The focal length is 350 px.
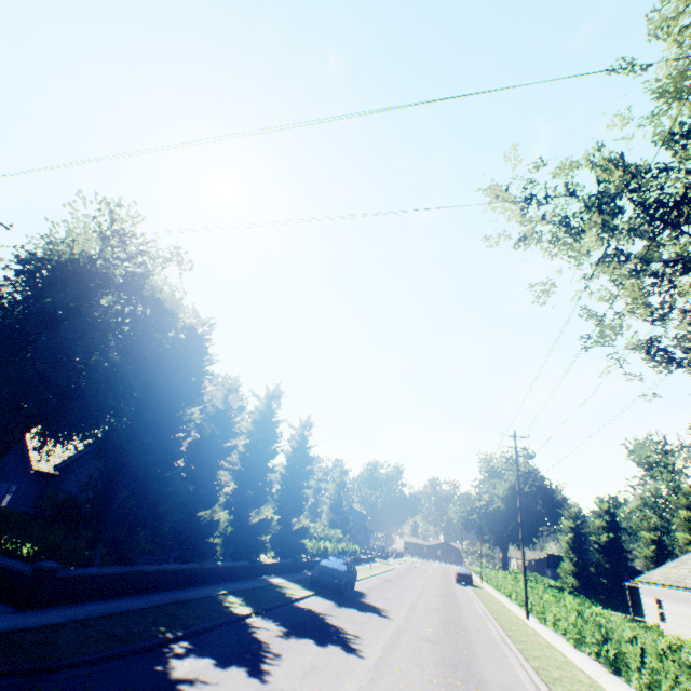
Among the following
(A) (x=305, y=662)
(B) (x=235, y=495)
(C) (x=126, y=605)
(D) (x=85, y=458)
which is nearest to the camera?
(A) (x=305, y=662)

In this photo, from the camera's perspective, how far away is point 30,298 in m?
11.5

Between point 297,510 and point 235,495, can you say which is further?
point 297,510

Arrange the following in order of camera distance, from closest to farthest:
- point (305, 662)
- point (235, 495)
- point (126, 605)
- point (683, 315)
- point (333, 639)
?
point (305, 662) → point (126, 605) → point (333, 639) → point (683, 315) → point (235, 495)

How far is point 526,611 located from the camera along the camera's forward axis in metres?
21.6

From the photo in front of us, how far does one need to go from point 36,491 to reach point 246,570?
48.4ft

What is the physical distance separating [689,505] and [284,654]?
64.6m

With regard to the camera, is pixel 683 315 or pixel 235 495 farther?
pixel 235 495

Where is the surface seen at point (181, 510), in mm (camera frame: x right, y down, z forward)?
(-6358, 6400, 13430)

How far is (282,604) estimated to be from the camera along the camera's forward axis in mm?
13758

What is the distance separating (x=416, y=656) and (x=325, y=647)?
290 centimetres

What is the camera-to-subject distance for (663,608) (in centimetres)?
2475

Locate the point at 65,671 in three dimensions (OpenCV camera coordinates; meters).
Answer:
(-4.86, 5.65, 5.99)

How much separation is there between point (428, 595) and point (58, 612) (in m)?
23.9

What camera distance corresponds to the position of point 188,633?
8688 millimetres

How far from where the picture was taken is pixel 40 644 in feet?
21.7

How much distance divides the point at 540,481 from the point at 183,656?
251 feet

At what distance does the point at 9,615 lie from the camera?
7.63 m

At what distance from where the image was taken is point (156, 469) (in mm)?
13617

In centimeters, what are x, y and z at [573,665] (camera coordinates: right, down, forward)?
(818, 1147, 1238)

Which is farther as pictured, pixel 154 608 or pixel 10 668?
pixel 154 608

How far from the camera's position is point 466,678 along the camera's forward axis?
9.38 metres

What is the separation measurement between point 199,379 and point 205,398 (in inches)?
314
